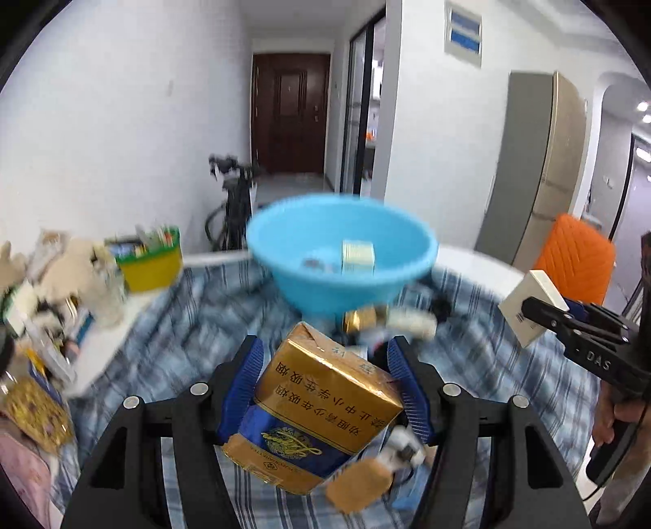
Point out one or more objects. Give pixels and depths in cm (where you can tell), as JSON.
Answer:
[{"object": "bicycle", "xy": [234, 195]}, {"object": "tall grey cabinet", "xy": [541, 163]}, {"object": "dark brown door", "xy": [291, 112], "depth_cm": 327.6}, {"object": "pale yellow box", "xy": [358, 254], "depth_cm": 42.9}, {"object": "orange chair", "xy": [578, 261]}]

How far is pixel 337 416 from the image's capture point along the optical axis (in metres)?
0.08

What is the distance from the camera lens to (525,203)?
129.2cm

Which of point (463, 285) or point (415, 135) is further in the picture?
point (415, 135)

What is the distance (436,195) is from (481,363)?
1565mm

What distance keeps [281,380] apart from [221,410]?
26 mm

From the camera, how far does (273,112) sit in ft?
10.61

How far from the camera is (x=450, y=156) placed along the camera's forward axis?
1.41 metres

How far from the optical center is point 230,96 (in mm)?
1773

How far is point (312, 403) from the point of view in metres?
0.08

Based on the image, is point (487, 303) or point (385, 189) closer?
point (487, 303)

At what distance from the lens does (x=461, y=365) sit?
0.31m

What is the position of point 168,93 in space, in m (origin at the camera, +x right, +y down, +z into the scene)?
(-0.739, -0.851, 0.768)

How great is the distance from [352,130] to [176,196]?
2.35 meters

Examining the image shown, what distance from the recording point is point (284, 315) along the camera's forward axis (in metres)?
0.37

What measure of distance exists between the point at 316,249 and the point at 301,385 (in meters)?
0.44

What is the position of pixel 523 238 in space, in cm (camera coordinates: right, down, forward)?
(142.2, -25.7, 136.4)

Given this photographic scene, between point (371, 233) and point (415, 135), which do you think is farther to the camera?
point (415, 135)
